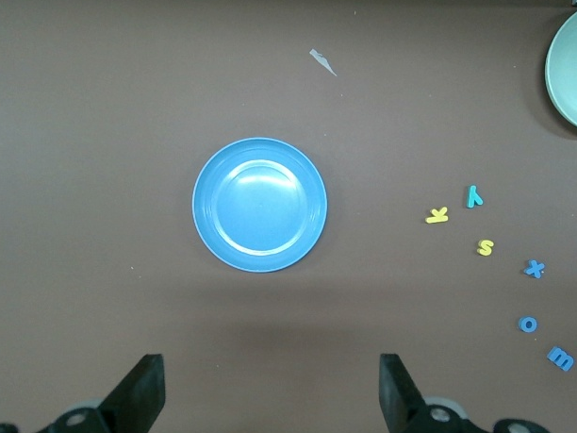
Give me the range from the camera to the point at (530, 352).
Close to 0.567 m.

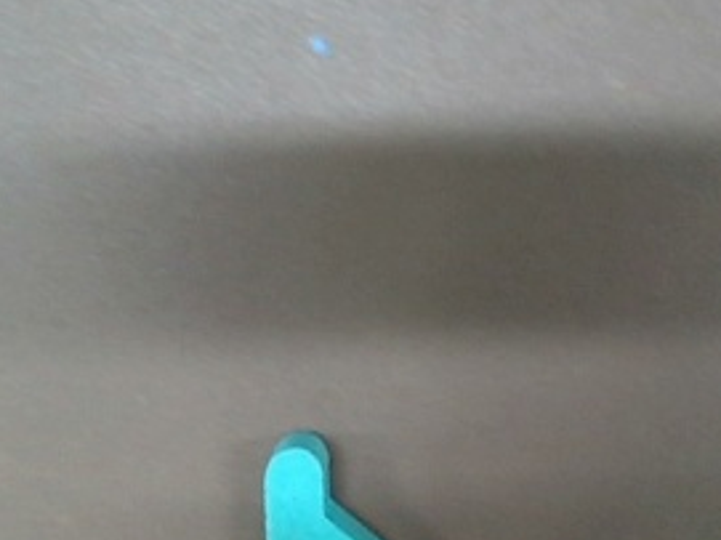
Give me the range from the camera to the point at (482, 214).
Close to 0.150 m.

